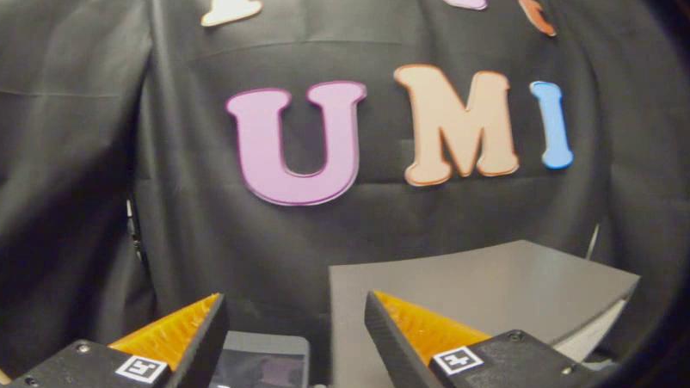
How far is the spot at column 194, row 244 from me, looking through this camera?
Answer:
54.1 centimetres
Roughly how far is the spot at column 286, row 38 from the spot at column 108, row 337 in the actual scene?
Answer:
82.9 centimetres
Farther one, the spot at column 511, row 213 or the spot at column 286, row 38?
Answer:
the spot at column 511, row 213
